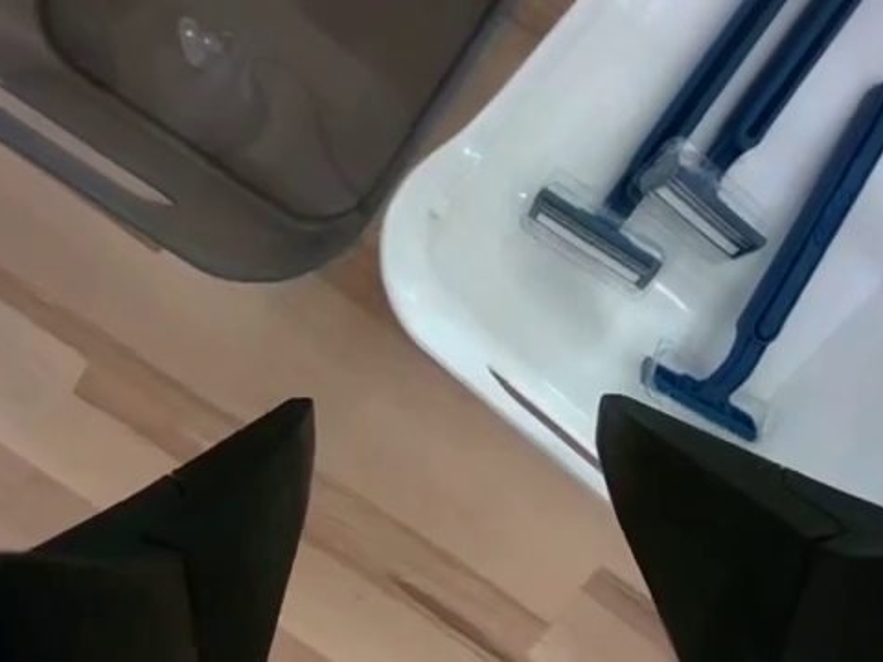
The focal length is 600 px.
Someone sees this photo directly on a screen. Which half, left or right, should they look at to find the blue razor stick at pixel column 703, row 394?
right

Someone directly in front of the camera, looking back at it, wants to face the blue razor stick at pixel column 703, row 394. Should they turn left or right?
left

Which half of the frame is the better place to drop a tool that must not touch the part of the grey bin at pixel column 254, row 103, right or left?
right

